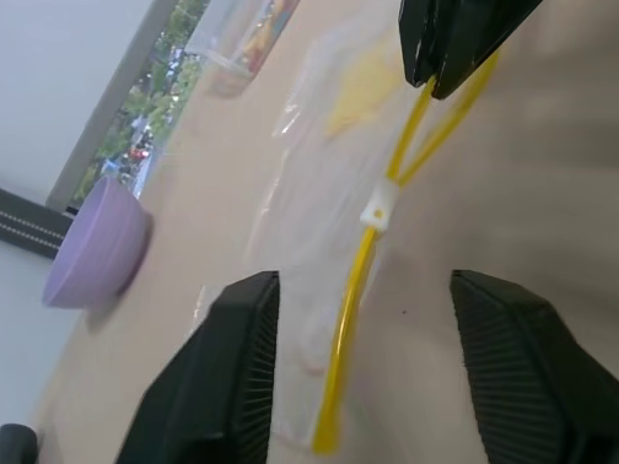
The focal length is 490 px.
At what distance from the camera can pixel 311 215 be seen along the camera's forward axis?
0.697ft

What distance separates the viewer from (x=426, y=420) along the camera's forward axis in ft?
0.40

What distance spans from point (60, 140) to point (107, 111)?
74mm

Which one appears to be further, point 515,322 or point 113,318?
point 113,318

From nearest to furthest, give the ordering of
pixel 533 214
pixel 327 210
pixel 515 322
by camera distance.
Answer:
pixel 515 322, pixel 533 214, pixel 327 210

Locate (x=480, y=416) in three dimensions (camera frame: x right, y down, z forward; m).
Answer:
(0.034, 0.037, 0.095)

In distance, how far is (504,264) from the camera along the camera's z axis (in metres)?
0.13

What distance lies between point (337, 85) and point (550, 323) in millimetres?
199

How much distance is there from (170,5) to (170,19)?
0.060ft

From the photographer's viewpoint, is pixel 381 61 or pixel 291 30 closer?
pixel 381 61

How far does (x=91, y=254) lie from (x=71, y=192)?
1.180 feet

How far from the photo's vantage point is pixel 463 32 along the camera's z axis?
110 millimetres

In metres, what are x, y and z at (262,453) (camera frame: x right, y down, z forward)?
(-0.007, 0.034, 0.074)

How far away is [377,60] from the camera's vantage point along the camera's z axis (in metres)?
0.23

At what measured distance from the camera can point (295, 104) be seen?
28.6cm

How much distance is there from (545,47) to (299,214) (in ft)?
0.39

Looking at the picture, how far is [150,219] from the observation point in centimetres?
44.5

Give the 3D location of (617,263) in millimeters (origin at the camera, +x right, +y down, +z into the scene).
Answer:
(68, 7, 104)

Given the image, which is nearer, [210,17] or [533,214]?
[533,214]

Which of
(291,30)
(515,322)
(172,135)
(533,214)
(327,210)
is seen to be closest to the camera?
(515,322)

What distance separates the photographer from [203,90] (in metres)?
0.51

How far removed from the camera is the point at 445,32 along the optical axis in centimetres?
11.3

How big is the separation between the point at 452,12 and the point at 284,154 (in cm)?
16.6
